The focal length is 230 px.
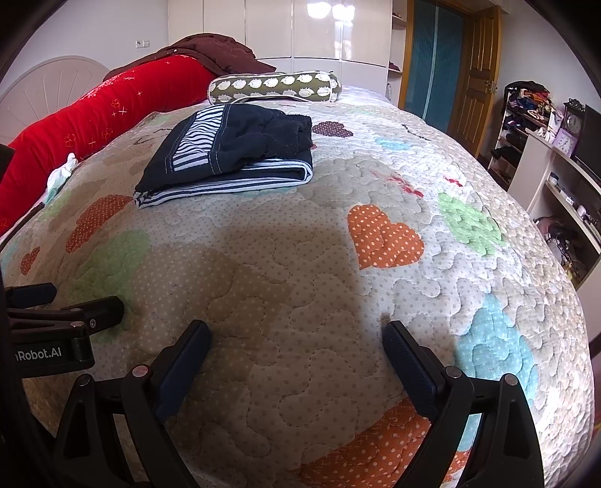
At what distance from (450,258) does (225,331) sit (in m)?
0.150

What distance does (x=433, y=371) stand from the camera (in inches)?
2.59

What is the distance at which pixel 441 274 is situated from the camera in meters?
0.127

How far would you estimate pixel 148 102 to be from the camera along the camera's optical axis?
0.491 m

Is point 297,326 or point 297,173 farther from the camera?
point 297,173

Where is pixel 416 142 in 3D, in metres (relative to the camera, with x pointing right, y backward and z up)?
(0.186, -0.291, 0.179)

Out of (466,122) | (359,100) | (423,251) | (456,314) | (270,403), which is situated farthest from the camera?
(466,122)

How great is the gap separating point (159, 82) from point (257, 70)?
1.355 feet

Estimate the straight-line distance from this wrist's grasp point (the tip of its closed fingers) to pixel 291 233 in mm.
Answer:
58

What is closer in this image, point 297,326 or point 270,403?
point 270,403

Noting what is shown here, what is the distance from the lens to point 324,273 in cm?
13.1

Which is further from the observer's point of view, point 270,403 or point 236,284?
point 236,284

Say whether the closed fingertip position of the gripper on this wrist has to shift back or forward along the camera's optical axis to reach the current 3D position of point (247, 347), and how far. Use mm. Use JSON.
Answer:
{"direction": "back", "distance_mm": 26}

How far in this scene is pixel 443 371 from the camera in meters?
0.064

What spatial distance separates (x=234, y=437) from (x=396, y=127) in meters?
0.482

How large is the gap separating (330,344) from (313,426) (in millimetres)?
40

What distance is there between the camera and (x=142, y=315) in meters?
0.113

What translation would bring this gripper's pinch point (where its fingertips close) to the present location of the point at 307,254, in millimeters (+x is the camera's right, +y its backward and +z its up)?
(6, -11, 39)

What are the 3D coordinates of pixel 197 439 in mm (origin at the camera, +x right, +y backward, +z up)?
(-44, -72, -81)

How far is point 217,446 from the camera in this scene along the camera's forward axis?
0.071 metres

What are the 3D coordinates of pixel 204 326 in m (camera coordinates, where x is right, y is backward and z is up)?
(-0.043, -0.100, -0.032)

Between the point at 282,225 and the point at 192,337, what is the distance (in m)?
0.097

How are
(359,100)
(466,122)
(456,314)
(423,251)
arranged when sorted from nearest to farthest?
1. (456,314)
2. (423,251)
3. (359,100)
4. (466,122)

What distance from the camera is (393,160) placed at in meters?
0.239

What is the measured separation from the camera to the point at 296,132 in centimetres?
18.9

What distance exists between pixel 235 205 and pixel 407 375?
16.7 cm

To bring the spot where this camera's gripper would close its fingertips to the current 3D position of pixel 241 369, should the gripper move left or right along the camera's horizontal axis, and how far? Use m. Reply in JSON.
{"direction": "left", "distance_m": 0.026}
